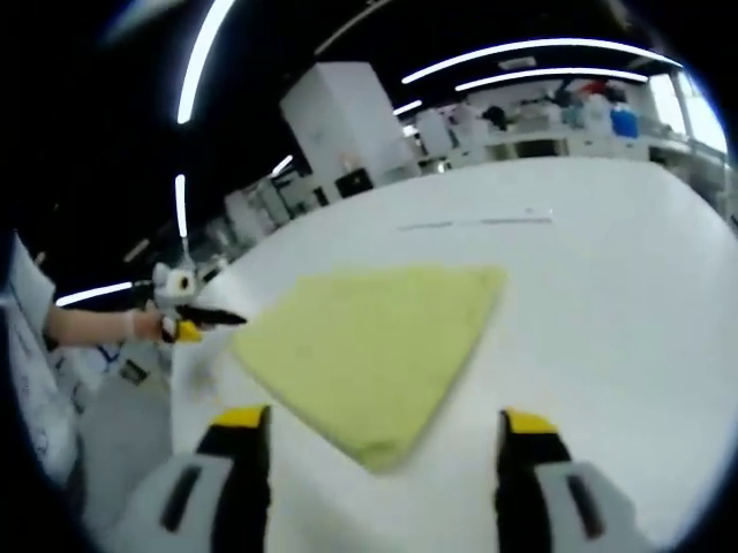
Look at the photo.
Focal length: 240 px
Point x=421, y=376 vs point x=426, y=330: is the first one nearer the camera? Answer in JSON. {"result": true}
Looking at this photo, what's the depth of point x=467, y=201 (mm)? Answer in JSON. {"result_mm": 472}
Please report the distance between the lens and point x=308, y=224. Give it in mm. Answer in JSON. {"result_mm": 1192}
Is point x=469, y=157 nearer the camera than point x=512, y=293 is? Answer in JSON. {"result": false}
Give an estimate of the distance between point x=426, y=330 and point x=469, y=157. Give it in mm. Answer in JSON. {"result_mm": 2282}
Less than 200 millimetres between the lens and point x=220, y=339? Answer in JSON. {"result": false}
